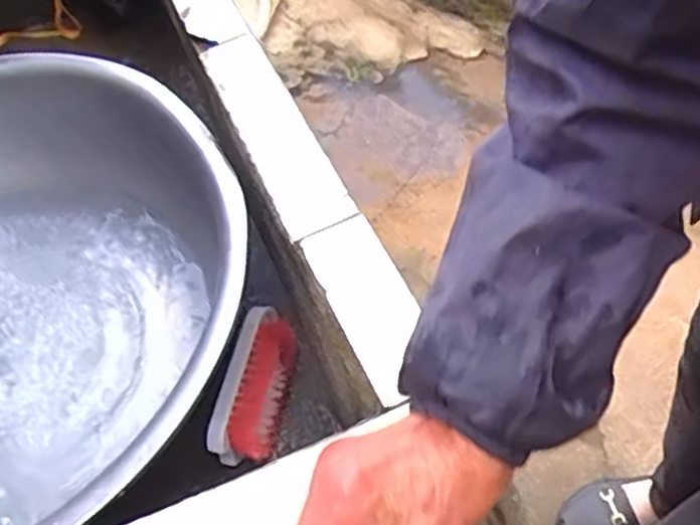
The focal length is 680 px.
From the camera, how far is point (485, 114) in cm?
145.8

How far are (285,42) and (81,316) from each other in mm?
1195

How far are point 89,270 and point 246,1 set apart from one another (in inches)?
50.98

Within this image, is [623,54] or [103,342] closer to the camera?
[623,54]

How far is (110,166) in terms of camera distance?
76.4 cm

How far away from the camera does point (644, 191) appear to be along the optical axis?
0.31 meters

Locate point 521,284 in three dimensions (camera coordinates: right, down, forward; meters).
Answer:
(0.079, 0.010, 0.315)

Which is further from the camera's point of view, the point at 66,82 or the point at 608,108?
the point at 66,82

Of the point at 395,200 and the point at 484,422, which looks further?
the point at 395,200

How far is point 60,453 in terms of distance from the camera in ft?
1.98

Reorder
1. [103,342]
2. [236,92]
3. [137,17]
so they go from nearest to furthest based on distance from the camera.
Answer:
1. [236,92]
2. [103,342]
3. [137,17]

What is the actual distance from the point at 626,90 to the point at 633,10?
0.115ft

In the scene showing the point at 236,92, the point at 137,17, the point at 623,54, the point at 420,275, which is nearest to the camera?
the point at 623,54

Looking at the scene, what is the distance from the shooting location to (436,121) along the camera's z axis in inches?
59.85

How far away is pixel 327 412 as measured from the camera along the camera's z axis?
24.31 inches

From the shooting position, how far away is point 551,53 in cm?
30.7

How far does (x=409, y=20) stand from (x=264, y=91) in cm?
125.5

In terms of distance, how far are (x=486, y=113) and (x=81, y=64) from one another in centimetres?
96.7

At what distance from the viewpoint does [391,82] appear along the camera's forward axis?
1608 mm

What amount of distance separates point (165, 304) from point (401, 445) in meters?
0.42

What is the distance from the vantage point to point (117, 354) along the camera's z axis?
25.83 inches

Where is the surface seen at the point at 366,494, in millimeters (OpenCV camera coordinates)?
(7, 102, 303)

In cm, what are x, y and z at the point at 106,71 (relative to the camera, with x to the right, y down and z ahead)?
(-24.4, -19.1, 68.5)
